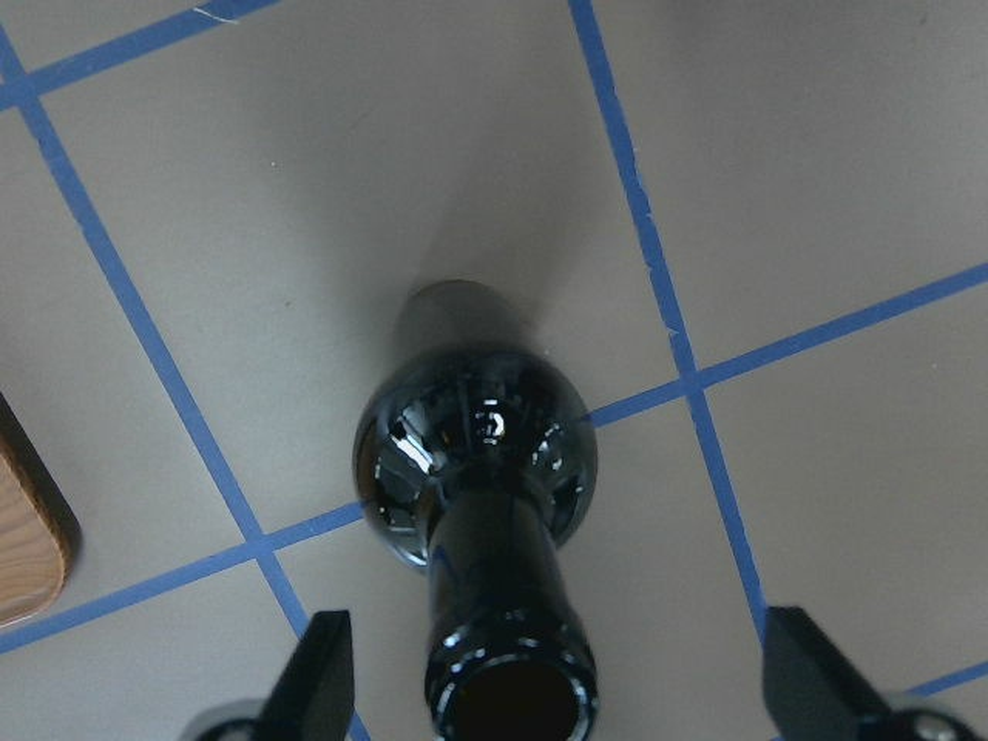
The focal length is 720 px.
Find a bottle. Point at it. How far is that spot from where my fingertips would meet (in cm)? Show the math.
Where the fingertips would meet: at (553, 630), depth ≈ 16.0 cm
Bottle: at (474, 448), depth ≈ 18.6 cm
Ahead = object depth - fingertip depth = 18.6 - 16.0 = 2.6 cm
Right of the fingertips ≈ -1.9 cm
Down from the fingertips ≈ -3.8 cm
Total distance = √(ahead² + right² + down²) = √(2.6² + (-1.9)² + (-3.8)²) = 5.0 cm
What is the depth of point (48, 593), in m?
0.37
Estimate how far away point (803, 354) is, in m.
0.37
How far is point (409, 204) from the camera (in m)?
0.33
